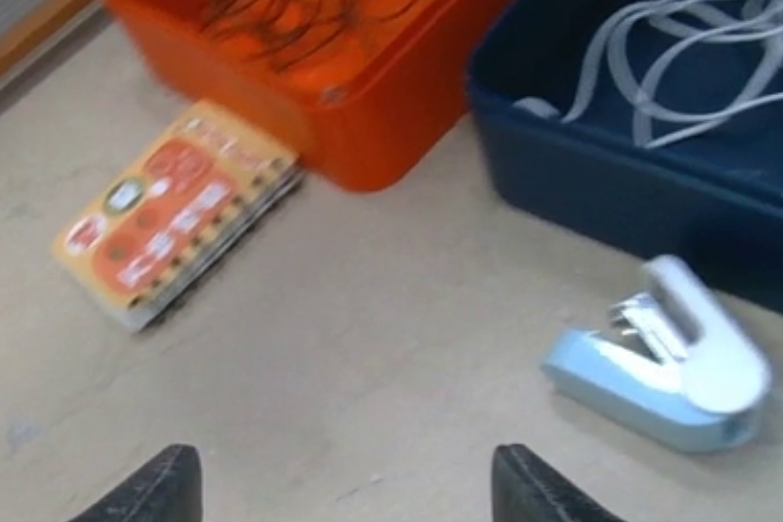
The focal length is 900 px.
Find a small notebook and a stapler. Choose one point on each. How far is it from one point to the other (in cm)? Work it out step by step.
Small notebook: pixel (140, 243), depth ≈ 39.9 cm
Stapler: pixel (673, 375), depth ≈ 27.8 cm
Gap across the image ≈ 20.3 cm
Depth gap = 39.9 - 27.8 = 12.1 cm
Distance = sqrt(gap across the image^2 + depth gap^2) = sqrt(20.3^2 + 12.1^2) = 23.6 cm
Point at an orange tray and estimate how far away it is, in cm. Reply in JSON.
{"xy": [321, 31], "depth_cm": 44.4}
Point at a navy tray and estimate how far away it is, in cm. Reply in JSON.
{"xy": [726, 200], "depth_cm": 27.2}
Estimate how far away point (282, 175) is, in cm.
39.3
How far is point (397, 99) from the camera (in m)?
0.357
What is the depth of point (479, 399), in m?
0.322
